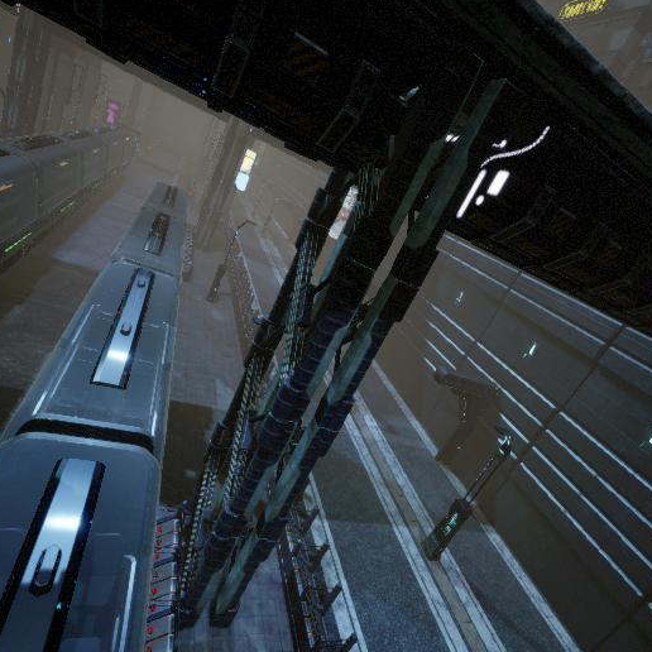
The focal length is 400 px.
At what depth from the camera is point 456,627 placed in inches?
475

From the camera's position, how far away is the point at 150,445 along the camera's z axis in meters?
7.22

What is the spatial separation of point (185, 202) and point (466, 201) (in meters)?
25.8

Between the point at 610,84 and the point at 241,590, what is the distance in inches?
426

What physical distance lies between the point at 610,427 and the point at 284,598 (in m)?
12.8

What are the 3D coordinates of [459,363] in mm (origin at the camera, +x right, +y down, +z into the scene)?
(7402, 2081, 22120)

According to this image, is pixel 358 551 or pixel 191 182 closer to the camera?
pixel 358 551

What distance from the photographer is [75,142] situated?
101 feet

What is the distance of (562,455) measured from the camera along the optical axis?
51.4ft

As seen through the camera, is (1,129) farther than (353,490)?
Yes

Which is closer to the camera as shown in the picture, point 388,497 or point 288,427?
point 288,427

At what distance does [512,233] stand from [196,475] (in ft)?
38.2

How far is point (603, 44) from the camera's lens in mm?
31674

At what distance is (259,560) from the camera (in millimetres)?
8495

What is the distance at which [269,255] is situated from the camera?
44.4 meters

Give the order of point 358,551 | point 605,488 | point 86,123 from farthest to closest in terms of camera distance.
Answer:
point 86,123 > point 605,488 > point 358,551

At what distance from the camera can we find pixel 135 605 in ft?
26.3

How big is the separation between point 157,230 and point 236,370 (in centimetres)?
742

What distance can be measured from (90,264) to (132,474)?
2314 cm

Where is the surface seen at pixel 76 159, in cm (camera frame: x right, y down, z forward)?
(-1575, -1048, 2634)

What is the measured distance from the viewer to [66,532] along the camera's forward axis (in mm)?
4626

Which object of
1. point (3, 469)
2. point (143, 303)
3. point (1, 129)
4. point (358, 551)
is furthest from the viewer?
point (1, 129)

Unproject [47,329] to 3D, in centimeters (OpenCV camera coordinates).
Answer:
(-1235, 17, 1827)
